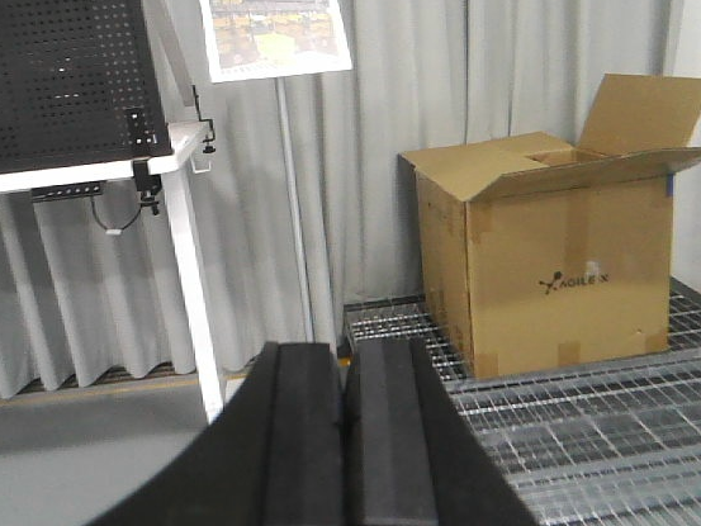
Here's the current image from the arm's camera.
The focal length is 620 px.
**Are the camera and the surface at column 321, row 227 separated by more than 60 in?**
yes

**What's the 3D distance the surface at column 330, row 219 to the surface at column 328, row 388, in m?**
roughly 1.88 m

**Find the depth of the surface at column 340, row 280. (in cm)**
Estimated at 205 cm.

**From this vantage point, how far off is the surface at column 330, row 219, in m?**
Somewhere near 1.97 m.

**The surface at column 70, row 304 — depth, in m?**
That's 1.93 m.

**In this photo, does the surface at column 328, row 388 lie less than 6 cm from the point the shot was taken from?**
no

